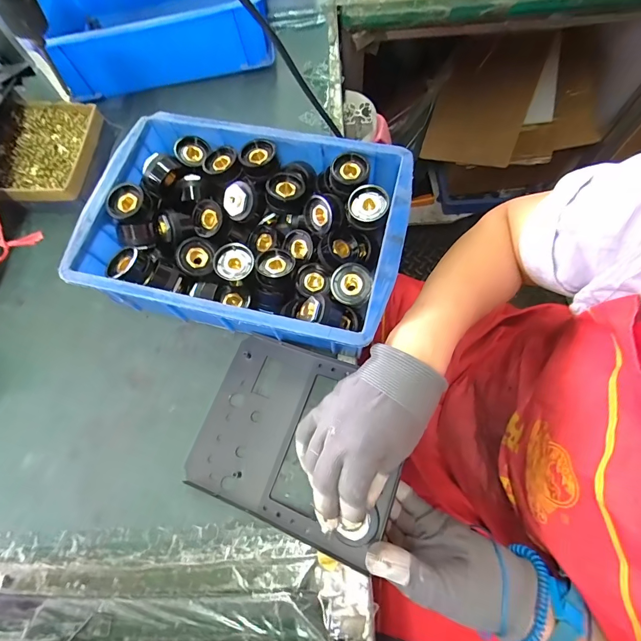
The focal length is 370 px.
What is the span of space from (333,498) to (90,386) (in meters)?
0.28

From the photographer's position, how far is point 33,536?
1.102ft

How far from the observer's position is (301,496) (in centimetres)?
33.0

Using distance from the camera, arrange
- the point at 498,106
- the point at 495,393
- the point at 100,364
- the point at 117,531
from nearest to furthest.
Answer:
the point at 117,531, the point at 100,364, the point at 495,393, the point at 498,106

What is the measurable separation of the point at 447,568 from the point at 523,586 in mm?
59

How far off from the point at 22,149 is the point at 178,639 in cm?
56.2

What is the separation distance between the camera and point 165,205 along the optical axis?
1.280 feet

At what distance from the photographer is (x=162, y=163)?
1.236 ft

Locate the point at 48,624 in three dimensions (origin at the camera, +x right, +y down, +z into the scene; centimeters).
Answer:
(-22.7, 25.5, 31.1)

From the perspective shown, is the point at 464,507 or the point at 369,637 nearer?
the point at 369,637

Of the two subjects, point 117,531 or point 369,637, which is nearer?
point 369,637

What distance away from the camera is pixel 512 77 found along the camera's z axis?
0.95 meters

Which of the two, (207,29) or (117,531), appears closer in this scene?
(117,531)

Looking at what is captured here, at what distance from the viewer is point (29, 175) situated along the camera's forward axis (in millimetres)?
453

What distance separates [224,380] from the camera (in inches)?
14.81

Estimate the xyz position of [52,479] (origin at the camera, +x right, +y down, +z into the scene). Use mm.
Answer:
(-254, 151, 352)

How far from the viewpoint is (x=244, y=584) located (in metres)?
0.31

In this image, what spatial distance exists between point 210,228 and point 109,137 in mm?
247

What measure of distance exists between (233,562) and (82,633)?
0.13 meters

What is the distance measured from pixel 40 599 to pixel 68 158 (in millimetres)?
461

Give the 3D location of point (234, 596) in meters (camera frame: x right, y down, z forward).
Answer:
(-0.072, 0.230, 0.311)

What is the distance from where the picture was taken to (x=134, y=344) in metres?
0.40

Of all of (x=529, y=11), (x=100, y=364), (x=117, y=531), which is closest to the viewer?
(x=117, y=531)
